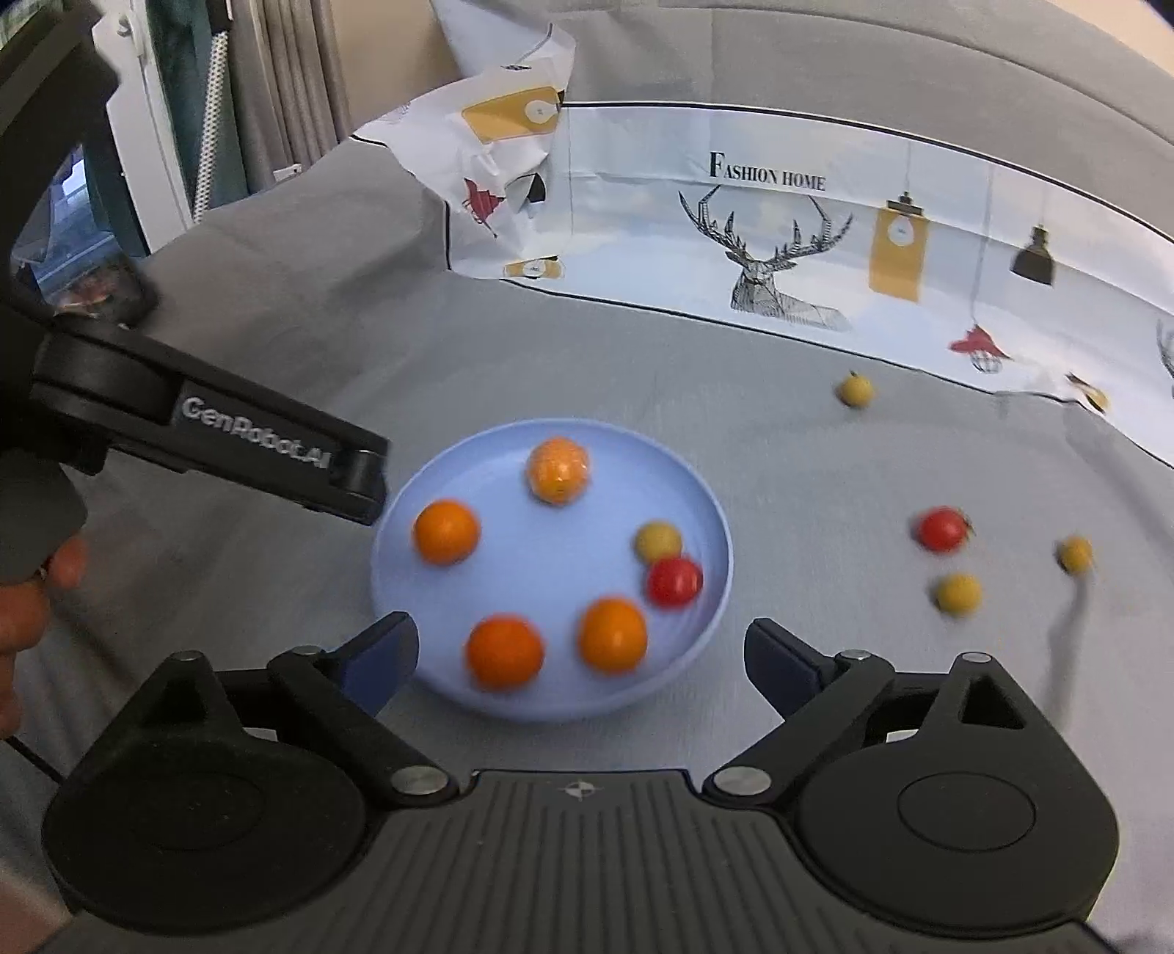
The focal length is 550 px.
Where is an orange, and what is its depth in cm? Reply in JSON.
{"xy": [613, 634], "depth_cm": 25.1}
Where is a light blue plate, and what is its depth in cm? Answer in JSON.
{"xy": [540, 561], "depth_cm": 30.7}
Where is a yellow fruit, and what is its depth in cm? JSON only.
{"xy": [960, 591], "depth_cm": 26.3}
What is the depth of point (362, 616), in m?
0.286
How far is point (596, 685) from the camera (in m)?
0.252
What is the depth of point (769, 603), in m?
0.288
